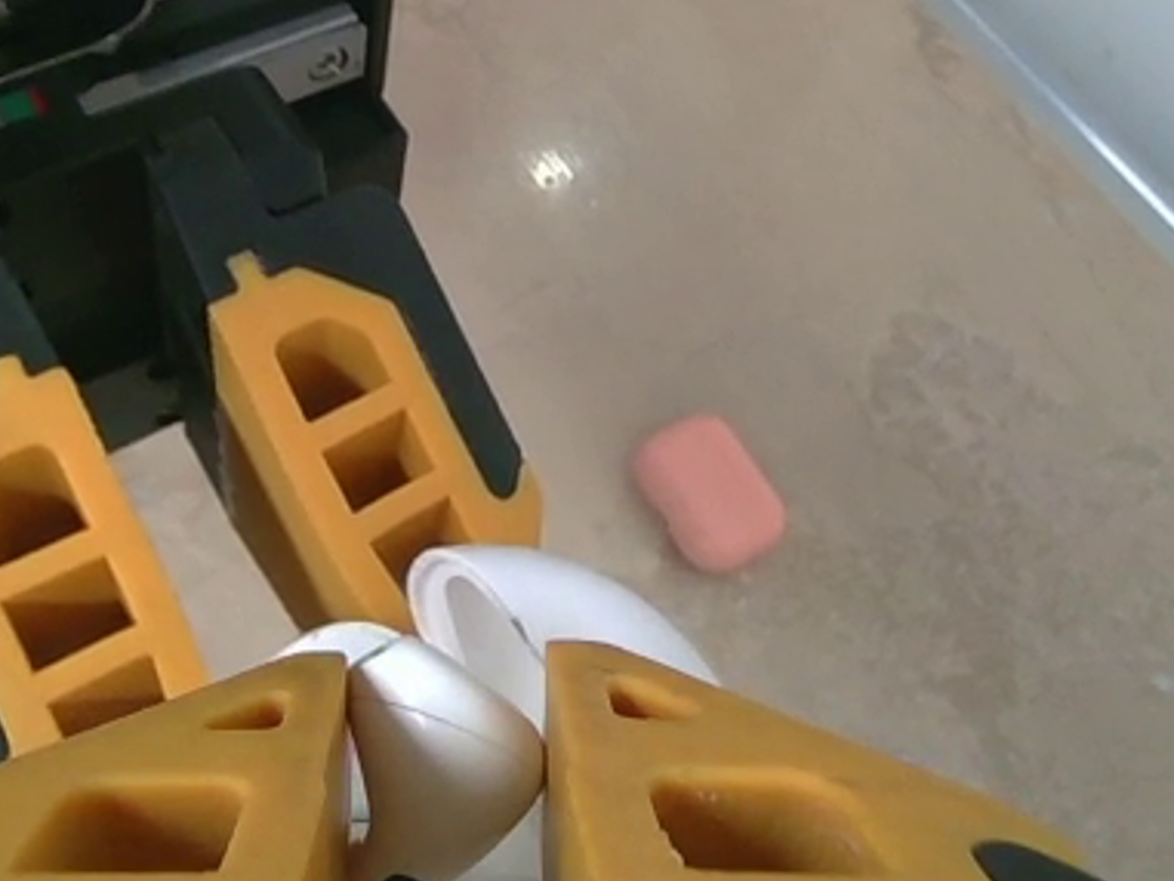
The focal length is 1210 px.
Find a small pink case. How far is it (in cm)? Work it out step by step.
Location: (701, 475)
Endpoints: (667, 429), (754, 560)
Span in pixels = √((754 − 667)² + (560 − 429)²) = 157 px
Real span ≈ 6.0 cm
Depth = focal length × real span / span in pixels = 1210 × 6.0 / 157 = 46.2 cm
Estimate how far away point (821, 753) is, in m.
0.074
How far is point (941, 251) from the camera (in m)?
0.572
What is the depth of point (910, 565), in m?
0.483
